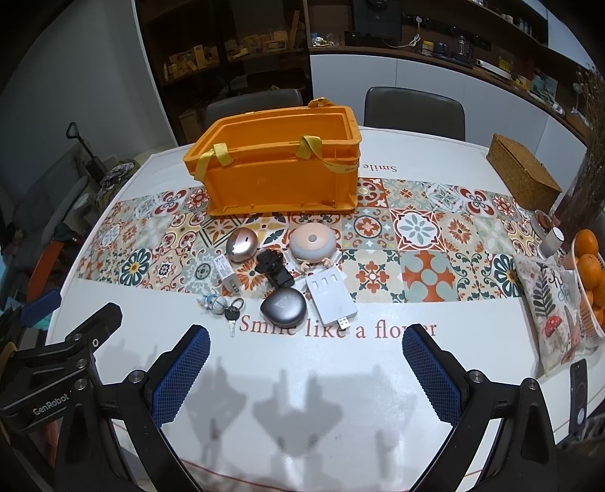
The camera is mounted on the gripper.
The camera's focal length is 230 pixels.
Which one is more distant from the lens: the table at (303,397) or the surface at (262,247)?
A: the surface at (262,247)
B: the table at (303,397)
A
closer to camera: the surface at (307,413) or the surface at (427,100)?
A: the surface at (427,100)
B: the surface at (307,413)
B
Could you estimate how far the orange crate at (278,178) is from the camera?
A: 23.5 centimeters
B: 36.5 centimeters
B
